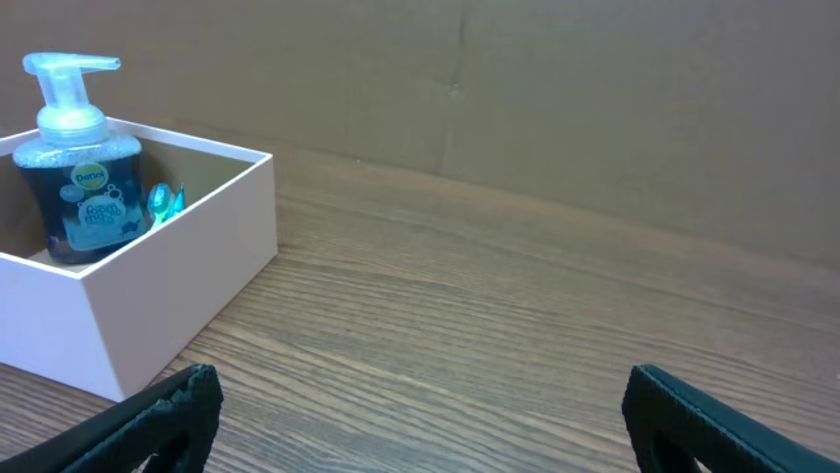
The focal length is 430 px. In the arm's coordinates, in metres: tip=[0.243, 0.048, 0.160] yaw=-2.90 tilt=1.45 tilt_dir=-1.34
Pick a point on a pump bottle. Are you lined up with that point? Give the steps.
Pump bottle: at (80, 184)
Spot straight below the gripper: below the image
Error right in the image ≈ -0.254 m
Error up in the image ≈ 0.238 m
Image right, in the arm's axes = (cos(yaw), sin(yaw)) = (cos(-2.90), sin(-2.90)) = (-0.971, -0.239)
Image up, in the arm's axes = (-sin(yaw), cos(yaw)) = (0.239, -0.971)
Move = error right × image right + error up × image up = -0.254 × (-0.971, -0.239) + 0.238 × (0.239, -0.971) = (0.304, -0.170) m
New position = tip + move = (0.243, 0.048) + (0.304, -0.170) = (0.547, -0.122) m
Length of the move = √(0.304² + (-0.170)²) = 0.348 m
Lined up (within 0.02 m)? 0.348 ≥ 0.02, so no
